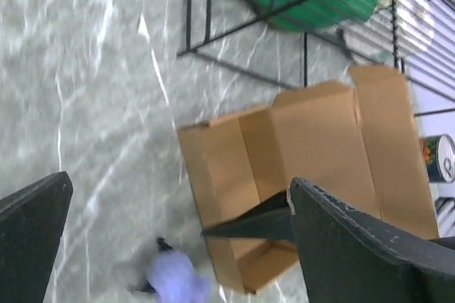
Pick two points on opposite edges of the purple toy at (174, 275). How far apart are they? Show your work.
Physical span ≈ 5.7 cm
Edges: (150, 267), (209, 288)
Span in the image = √((209 - 150)² + (288 - 267)²) = 63 px
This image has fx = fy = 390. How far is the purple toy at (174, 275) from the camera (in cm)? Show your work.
Depth = focal length × physical span / span in the image = 390 × 5.7 / 63 = 35.3 cm
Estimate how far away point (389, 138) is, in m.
0.400
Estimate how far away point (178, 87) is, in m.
0.431
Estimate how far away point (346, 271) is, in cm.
9.3
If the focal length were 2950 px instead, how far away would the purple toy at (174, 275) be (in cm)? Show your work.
Depth = focal length × physical span / span in the image = 2950 × 5.7 / 63 = 266.9 cm
